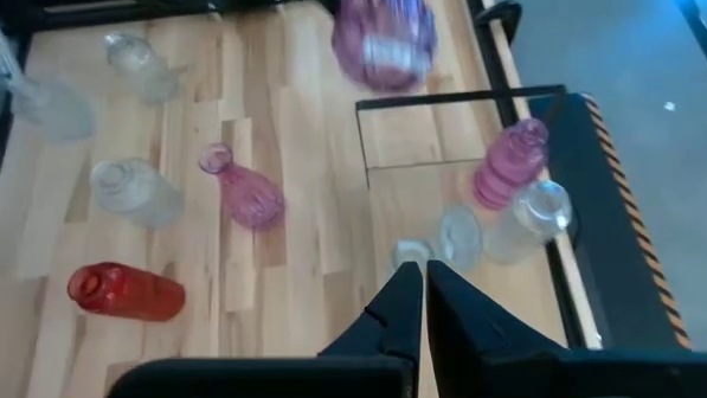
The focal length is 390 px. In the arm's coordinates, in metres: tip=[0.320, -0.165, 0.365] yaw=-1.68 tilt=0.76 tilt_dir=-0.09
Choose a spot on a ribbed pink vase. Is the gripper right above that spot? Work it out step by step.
Ribbed pink vase: pixel (514, 162)
Spot straight below the gripper: (401, 350)
Offset right in the picture ~ 0.111 m
Offset up in the picture ~ 0.165 m
Picture right, in the arm's axes = (cos(yaw), sin(yaw)) = (cos(-1.68), sin(-1.68)) = (-0.109, -0.994)
Picture up, in the arm's axes = (-sin(yaw), cos(yaw)) = (0.994, -0.109)
Move = offset right * picture right + offset up * picture up = 0.111 * (-0.109, -0.994) + 0.165 * (0.994, -0.109) = (0.152, -0.128) m
Goal = tip + move = (0.320, -0.165) + (0.152, -0.128) = (0.472, -0.293) m
Distance to move = sqrt(0.152**2 + (-0.128)**2) = 0.199 m
Lined up (within 0.02 m)? 0.199 >= 0.02, so no
